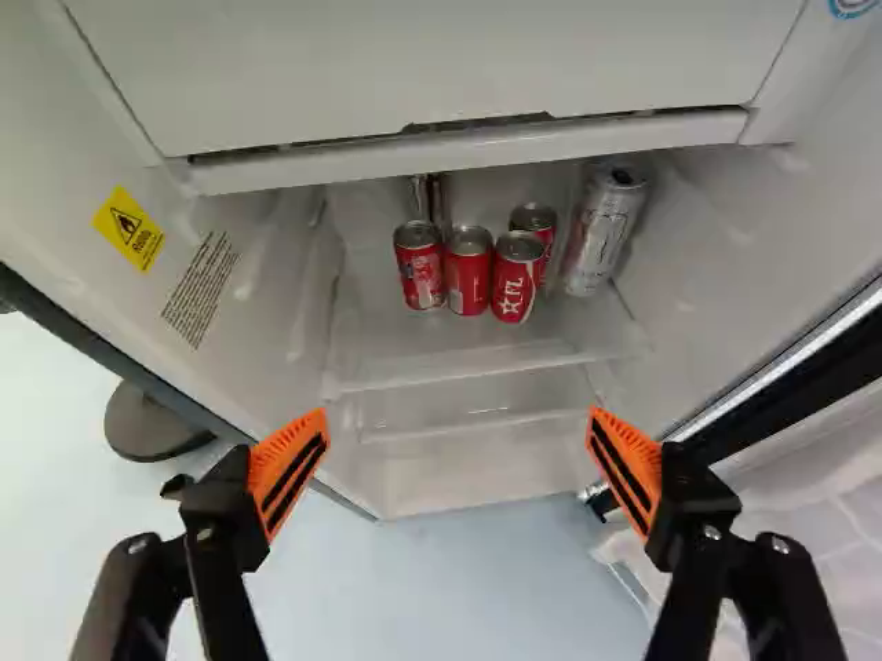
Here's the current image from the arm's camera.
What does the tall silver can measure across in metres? 0.062 metres
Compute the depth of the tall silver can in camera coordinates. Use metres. 0.364 metres
